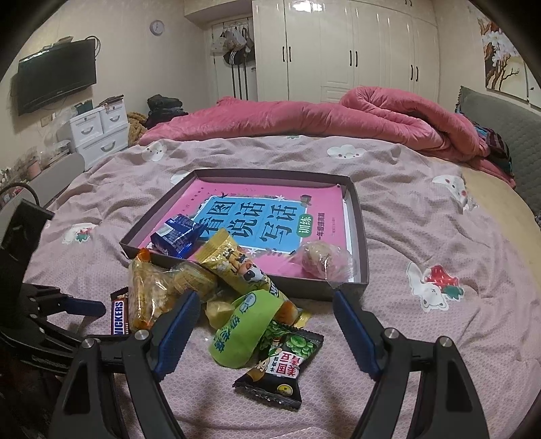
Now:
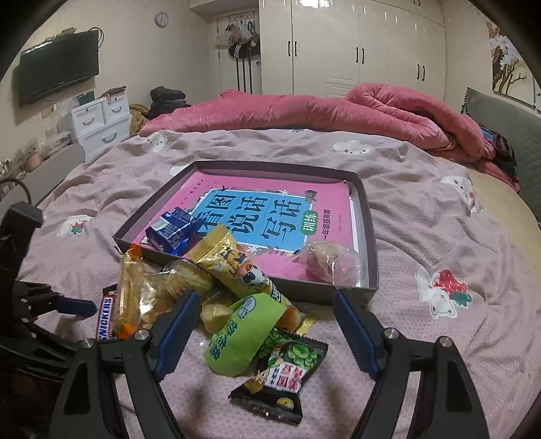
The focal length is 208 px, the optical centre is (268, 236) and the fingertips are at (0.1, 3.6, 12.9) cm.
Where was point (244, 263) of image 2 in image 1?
[244, 262]
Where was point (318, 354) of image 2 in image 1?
[314, 344]
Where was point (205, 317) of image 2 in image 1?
[210, 313]
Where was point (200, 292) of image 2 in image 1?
[204, 290]
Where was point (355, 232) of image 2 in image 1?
[348, 233]
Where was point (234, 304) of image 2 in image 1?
[236, 300]
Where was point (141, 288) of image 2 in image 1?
[152, 287]
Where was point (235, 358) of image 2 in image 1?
[238, 349]
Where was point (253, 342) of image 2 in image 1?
[254, 334]
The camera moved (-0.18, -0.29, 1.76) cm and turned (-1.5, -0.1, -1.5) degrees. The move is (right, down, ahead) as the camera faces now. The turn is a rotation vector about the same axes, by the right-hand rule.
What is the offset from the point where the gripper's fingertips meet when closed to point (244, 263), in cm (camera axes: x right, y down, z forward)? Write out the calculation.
In image 1: (244, 262)
Lens distortion: small
Corrected for the turn = (244, 262) rotated by (1.5, 0.1, 1.5) degrees = (244, 256)
Disparity in y = 256 − 263 = -7 px, too small to triangulate
Estimated depth ≈ 15.5 cm
Right of the camera = (x − centre x) × depth / focal length = (244 − 268) × 15.5 / 208 = -1.8 cm
Down from the camera = (y − centre y) × depth / focal length = (263 − 236) × 15.5 / 208 = 2.0 cm
Offset = (right, down, depth) − fingertips = (-1.8, 2.0, 15.5) − (0.1, 3.6, 12.9) = (-1.9, -1.6, 2.6) cm
Between the fingers? no
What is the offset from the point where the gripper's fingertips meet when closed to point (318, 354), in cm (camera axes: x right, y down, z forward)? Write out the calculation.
In image 1: (314, 344)
Lens distortion: too large to triangulate
Estimated depth ≈ 13.2 cm
Right of the camera ≈ 3.7 cm
Down from the camera ≈ 8.7 cm
Offset = (right, down, depth) − fingertips = (3.7, 8.7, 13.2) − (0.1, 3.6, 12.9) = (3.6, 5.1, 0.3) cm
Between the fingers? no
